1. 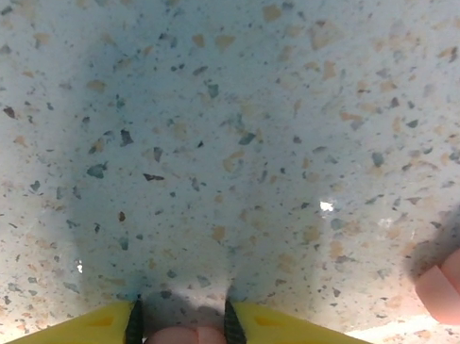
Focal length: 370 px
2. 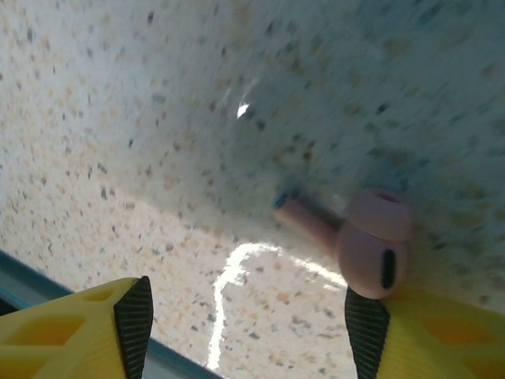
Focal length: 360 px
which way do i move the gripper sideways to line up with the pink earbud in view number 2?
right
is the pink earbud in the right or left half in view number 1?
right
